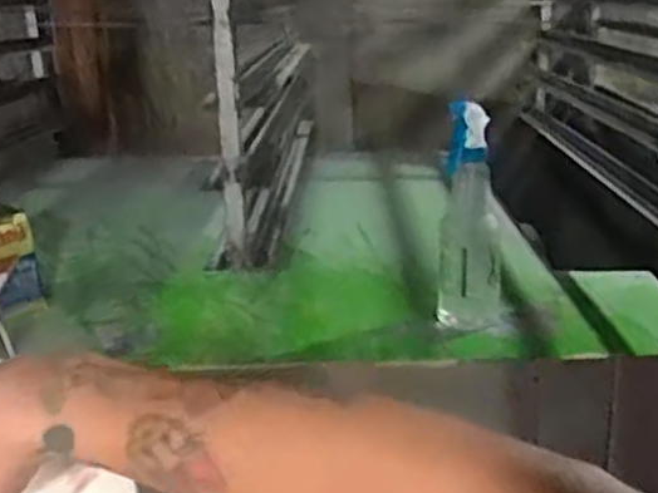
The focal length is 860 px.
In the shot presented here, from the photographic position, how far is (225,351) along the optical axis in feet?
3.007

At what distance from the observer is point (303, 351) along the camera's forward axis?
2.949ft

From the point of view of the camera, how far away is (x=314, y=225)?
4.344 ft

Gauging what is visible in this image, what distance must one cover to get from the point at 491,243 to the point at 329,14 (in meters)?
1.128

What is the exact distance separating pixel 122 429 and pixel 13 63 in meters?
1.482

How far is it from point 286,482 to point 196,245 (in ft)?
2.924

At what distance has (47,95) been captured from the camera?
1872 millimetres

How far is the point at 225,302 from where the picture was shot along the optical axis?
1008 mm

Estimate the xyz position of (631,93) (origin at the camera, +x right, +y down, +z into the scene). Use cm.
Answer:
(59.1, -30.0, 166.5)

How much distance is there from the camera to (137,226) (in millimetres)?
1356

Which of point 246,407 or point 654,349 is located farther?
point 654,349

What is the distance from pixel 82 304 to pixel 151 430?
690 millimetres

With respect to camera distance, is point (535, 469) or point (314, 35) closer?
point (535, 469)

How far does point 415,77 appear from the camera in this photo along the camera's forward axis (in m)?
1.995

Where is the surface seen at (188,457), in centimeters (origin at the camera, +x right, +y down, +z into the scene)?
(-5.8, 8.9, 36.4)

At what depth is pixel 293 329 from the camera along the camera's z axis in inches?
37.08

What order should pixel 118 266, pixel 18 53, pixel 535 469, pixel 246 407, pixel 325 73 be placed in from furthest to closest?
pixel 325 73 > pixel 18 53 > pixel 118 266 > pixel 246 407 > pixel 535 469

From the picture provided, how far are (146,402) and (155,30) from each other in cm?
184.2

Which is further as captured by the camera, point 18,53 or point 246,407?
point 18,53

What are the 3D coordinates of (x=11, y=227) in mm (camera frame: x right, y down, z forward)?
(-345, -20, 972)

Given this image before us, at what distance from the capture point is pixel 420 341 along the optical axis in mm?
919

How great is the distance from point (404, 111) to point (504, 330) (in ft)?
4.097

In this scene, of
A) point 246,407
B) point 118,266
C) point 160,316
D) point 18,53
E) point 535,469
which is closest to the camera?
point 535,469
